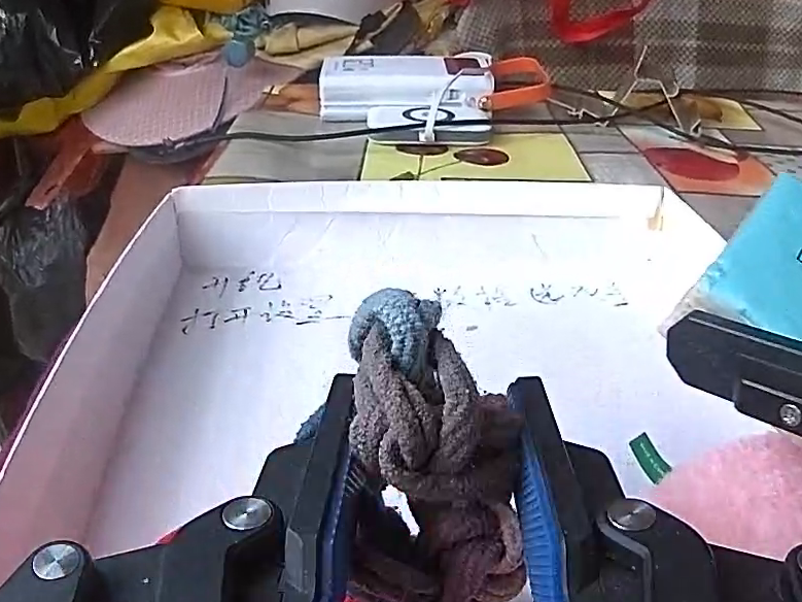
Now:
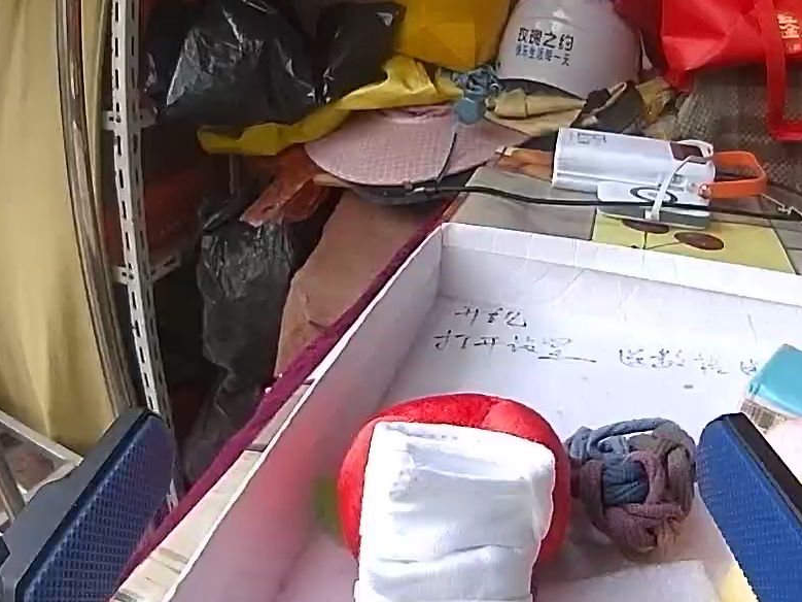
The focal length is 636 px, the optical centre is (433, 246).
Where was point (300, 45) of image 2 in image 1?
[63, 12]
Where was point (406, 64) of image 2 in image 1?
[172, 14]
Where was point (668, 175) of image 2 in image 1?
[441, 92]
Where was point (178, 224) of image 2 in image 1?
out of view
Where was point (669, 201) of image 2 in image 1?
[445, 119]
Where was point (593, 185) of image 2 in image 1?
[363, 112]
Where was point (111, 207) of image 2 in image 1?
out of view
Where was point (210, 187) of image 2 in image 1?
out of view
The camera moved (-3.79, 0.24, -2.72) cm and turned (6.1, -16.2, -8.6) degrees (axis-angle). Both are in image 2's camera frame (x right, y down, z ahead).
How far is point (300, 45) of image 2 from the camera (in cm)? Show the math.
Same point in image 1: (63, 12)
Lens distortion: too large to triangulate
Depth by eye ≈ 86.9 cm
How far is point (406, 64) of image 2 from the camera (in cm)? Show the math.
Same point in image 1: (172, 14)
Lens distortion: too large to triangulate
Depth by eye ≈ 88.1 cm
